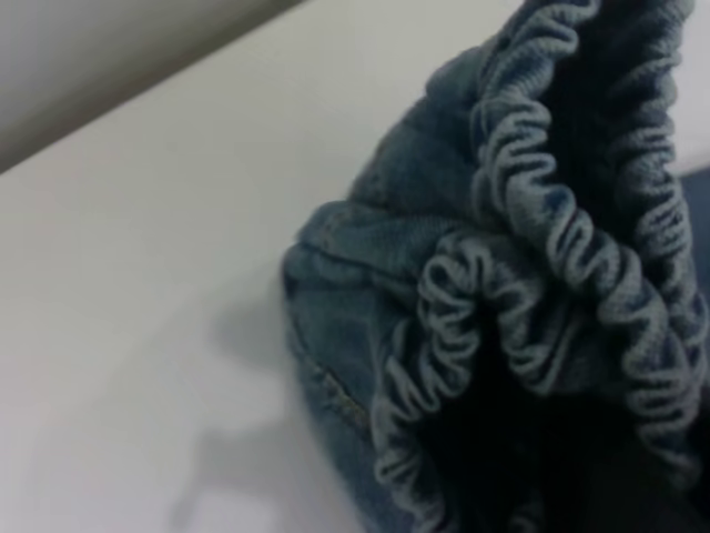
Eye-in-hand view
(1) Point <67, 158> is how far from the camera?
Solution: 30.1cm.
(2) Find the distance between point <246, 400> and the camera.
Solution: 27.8cm.
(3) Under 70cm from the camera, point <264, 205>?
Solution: Yep.
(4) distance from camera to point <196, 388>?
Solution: 27.9cm.
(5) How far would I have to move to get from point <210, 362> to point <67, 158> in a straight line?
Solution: 11.2cm.
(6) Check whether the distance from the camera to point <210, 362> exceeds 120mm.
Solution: Yep.
